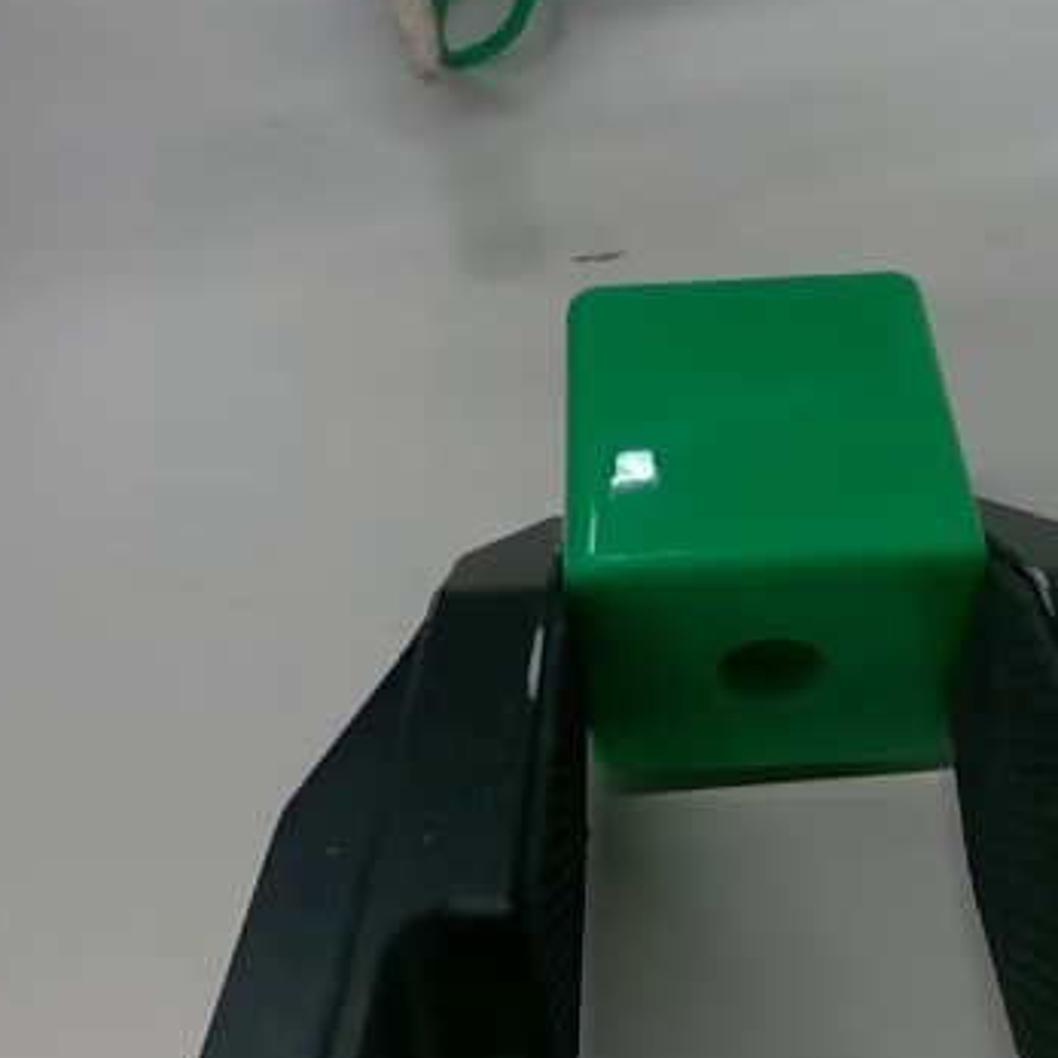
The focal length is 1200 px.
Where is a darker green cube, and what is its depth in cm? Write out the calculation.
Position in the image: (766, 516)
Endpoints: (566, 544), (980, 515)
Apparent size = √((980 - 566)² + (544 - 515)²) = 415 px
Real size ≈ 2.8 cm
Depth = focal length · real size / apparent size = 1200 · 2.8 / 415 = 8.1 cm
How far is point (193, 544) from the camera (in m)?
0.12
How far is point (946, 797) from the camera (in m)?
0.10
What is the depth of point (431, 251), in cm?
14.6
